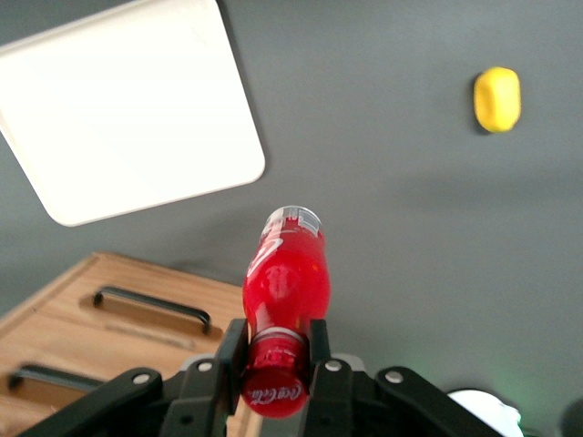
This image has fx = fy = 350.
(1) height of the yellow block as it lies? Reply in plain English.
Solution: I'd say 0.043m.
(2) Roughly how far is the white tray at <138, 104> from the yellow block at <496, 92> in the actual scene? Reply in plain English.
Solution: They're about 0.478m apart.
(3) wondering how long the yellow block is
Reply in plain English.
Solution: Around 0.080m, longest side.
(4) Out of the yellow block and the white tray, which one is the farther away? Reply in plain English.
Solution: It would be the white tray.
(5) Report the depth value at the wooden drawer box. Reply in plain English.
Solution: 0.443m, roughly.
